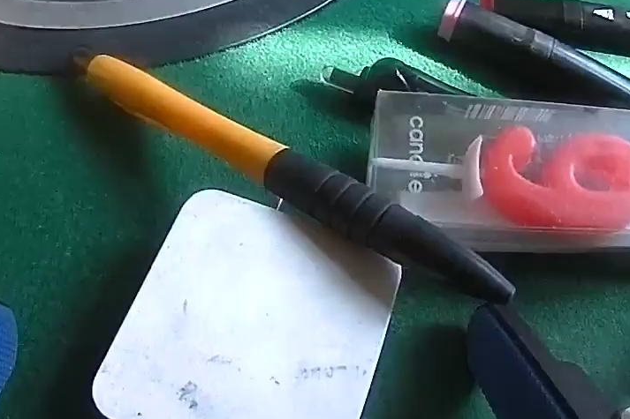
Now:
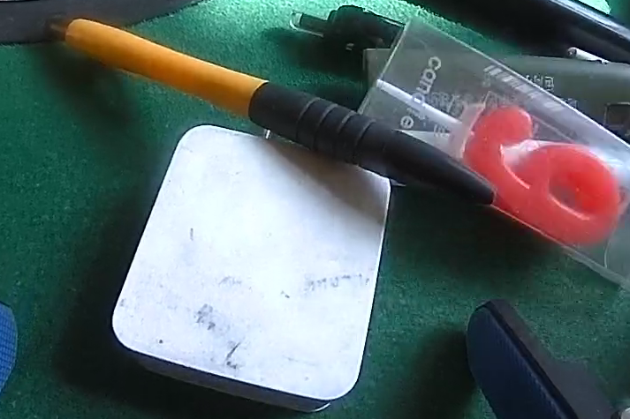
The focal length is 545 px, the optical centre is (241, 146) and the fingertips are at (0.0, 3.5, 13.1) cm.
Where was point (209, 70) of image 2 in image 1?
[227, 127]
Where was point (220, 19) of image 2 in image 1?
[247, 69]
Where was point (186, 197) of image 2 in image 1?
[185, 266]
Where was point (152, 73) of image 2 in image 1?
[169, 122]
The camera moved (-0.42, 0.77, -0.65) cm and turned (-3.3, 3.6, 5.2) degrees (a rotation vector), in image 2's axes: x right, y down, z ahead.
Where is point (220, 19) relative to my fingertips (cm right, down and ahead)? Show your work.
Same point in image 1: (247, 69)
Lens distortion: too large to triangulate
Depth ≈ 16.4 cm
Right of the camera = (x − centre x) × depth / focal length = (220 − 241) × 16.4 / 545 = -0.6 cm
Down from the camera = (y − centre y) × depth / focal length = (19 − 146) × 16.4 / 545 = -3.8 cm
From the fingertips = (right, down, depth) − fingertips = (-0.6, -3.8, 16.4) − (0.0, 3.5, 13.1) = (-0.6, -7.3, 3.3) cm
Would the fingertips close on that exact spot? no
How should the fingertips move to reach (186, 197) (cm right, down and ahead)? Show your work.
Same point in image 1: (185, 266)
Lens distortion: small
Without the rotation = (185, 266) rotated by (3.3, -3.6, -5.2) degrees = (161, 240)
Shift in y = 240 − 197 = 43 px
Pixels from centre = 240 − 146 = 94 px
Depth = (focal length × move down − pixels from centre × move ahead) / shift = (545 × 0.77 − 94 × (-0.65)) / 43 = (419.65 − (-61.1)) / 43 = 480.75 / 43 = 11.2 cm
Right of the camera = (x − centre x) × depth / focal length = (186 − 241) × 11.2 / 545 = -1.1 cm
Down from the camera = (y − centre y) × depth / focal length = (197 − 146) × 11.2 / 545 = 1.0 cm
From the fingertips = (right, down, depth) − fingertips = (-1.1, 1.0, 11.2) − (0.0, 3.5, 13.1) = (-1.1, -2.5, -1.9) cm
Would the fingertips close on that exact spot? no
